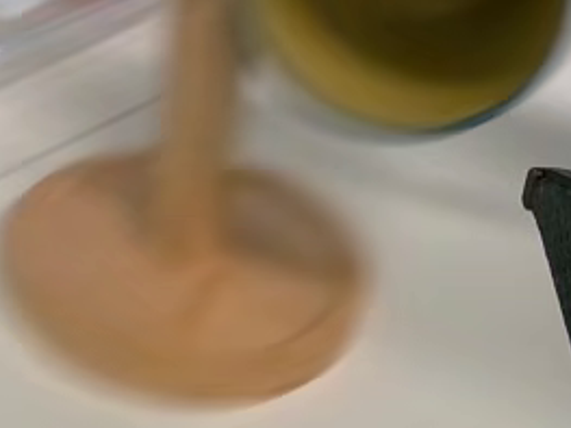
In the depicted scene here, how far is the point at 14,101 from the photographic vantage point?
0.379 meters

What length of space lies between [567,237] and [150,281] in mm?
199

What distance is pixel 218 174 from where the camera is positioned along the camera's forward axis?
0.914 feet

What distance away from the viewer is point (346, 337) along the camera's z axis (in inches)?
11.28

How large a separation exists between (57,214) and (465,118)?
6.13 inches

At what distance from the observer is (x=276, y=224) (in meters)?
0.316

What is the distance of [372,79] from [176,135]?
7.8 centimetres

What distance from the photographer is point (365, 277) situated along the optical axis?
1.052 ft

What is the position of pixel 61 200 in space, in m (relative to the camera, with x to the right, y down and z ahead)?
(-0.080, -0.005, 0.302)

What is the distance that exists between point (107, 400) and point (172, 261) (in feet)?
0.179

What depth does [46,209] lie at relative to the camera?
0.976 feet

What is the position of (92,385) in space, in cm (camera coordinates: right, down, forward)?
(-5.8, 5.1, 25.6)

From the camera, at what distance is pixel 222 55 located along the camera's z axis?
0.830ft

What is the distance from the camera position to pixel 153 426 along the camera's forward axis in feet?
0.812

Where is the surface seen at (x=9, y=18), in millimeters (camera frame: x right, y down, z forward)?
(-147, -105, 438)

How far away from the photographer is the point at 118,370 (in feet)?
0.845
